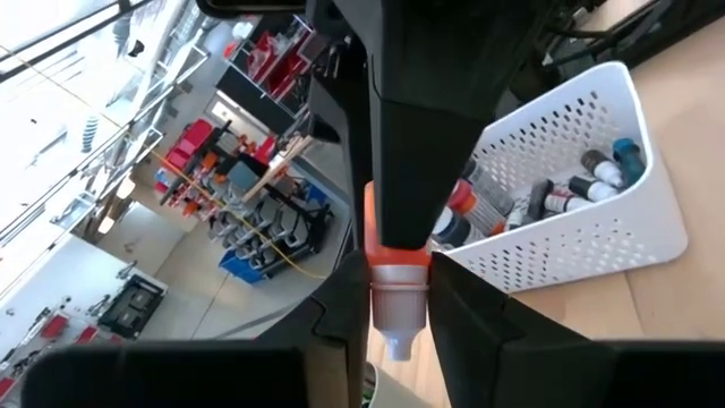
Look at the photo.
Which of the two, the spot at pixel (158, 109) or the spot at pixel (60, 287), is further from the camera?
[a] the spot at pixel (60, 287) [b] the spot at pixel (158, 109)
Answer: b
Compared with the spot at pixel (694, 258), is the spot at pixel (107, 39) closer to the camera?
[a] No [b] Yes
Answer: a
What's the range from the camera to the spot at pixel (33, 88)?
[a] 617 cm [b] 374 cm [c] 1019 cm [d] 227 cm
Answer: b
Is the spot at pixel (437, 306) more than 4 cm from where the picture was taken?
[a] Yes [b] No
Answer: a
